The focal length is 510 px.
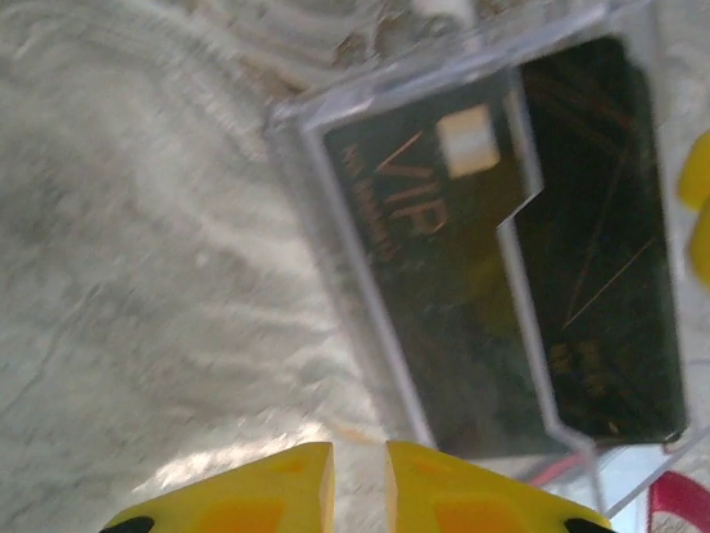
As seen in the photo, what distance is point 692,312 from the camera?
23.9 centimetres

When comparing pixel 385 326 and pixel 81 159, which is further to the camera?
pixel 385 326

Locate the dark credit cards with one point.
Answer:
[448,227]

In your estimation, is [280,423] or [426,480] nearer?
[426,480]

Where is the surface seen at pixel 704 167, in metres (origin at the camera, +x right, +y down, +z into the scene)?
(0.073, -0.021, 0.105)

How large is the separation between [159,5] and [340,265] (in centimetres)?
6.3

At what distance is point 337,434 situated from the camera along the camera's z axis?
0.403 feet

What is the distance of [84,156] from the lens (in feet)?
0.279

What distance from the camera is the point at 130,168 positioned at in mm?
90

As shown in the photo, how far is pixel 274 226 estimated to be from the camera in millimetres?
107

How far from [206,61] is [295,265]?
0.145 feet

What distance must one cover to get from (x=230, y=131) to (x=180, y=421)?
5.9cm

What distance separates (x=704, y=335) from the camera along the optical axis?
0.824 feet

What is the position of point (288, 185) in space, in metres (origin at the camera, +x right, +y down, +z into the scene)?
(-0.014, -0.017, 0.108)

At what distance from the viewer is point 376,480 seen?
0.434ft

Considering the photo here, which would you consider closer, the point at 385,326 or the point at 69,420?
the point at 69,420

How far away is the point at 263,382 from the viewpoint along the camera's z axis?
109mm

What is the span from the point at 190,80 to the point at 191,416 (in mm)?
66
